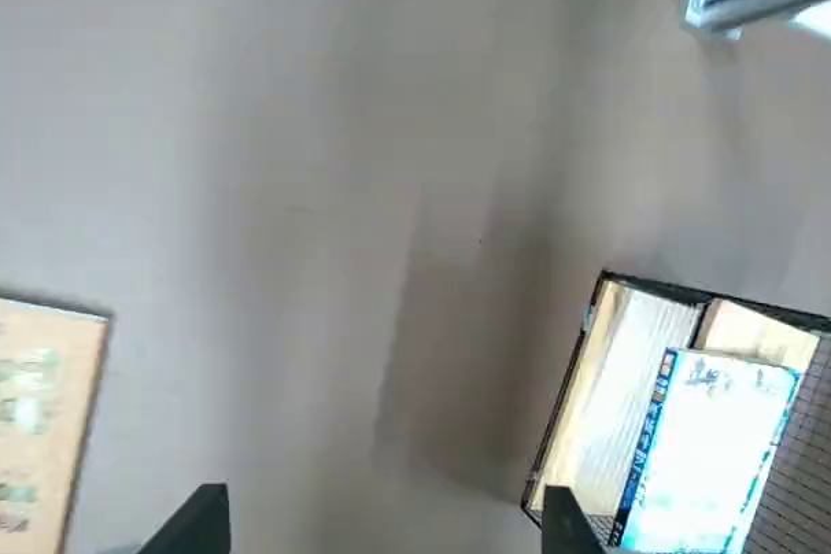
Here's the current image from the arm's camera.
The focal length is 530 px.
What's the horizontal offset of the book at (x=719, y=409) from the tool tip in this view (cm)? Reply in plain English.
Answer: The side-to-side move that centers the gripper on the book at (x=719, y=409) is 28.4 centimetres right.
how far in front of the tool tip is the book at (x=719, y=409), along the approach
I need it in cm. Reply in plain English.
Answer: Measured along the approach axis, the fingertips are short of the book at (x=719, y=409) by 33.5 centimetres.
